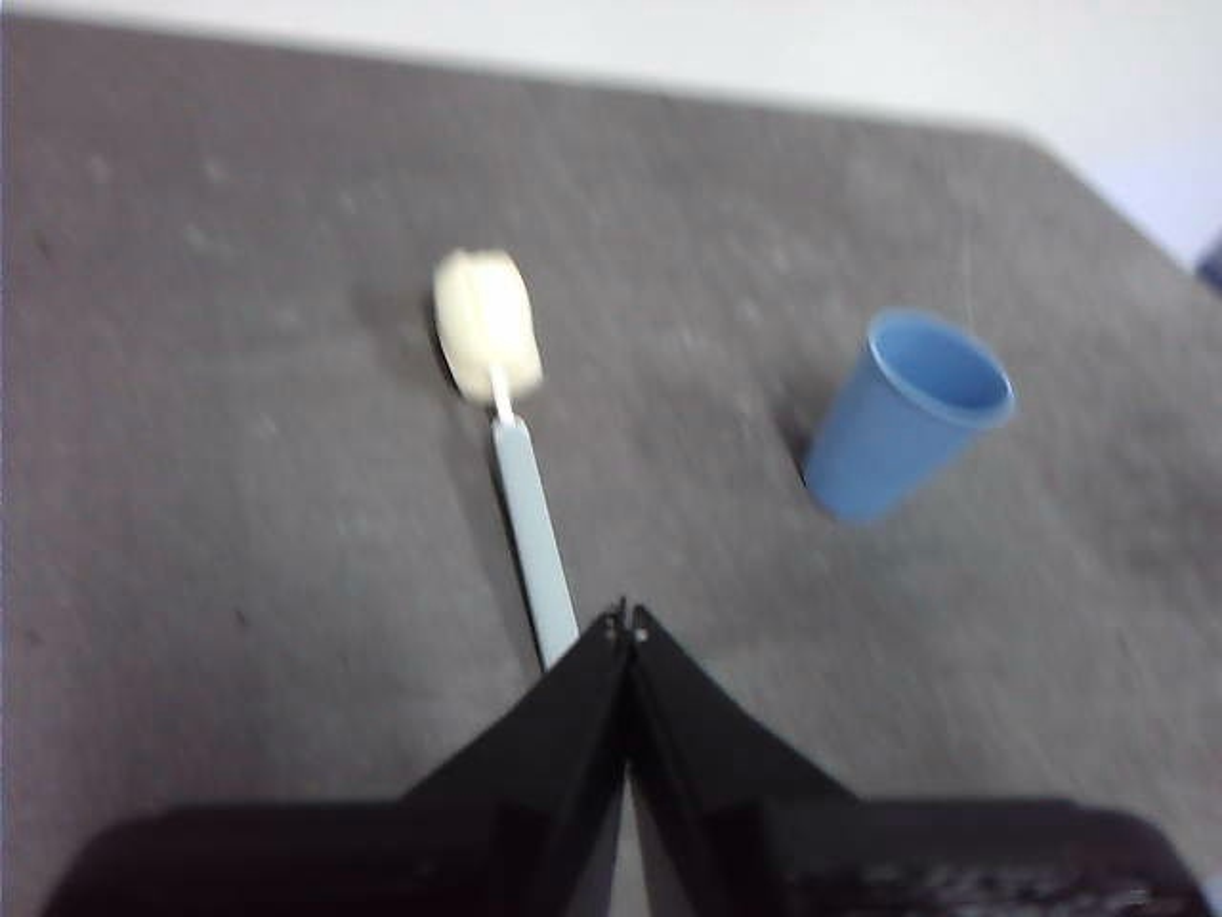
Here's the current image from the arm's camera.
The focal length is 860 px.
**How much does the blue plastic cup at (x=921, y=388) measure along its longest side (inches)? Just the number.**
4.8

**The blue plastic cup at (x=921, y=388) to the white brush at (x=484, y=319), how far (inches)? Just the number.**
9.8

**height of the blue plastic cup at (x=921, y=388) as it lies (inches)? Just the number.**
4.4

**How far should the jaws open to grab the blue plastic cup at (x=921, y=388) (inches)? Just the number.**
2.8

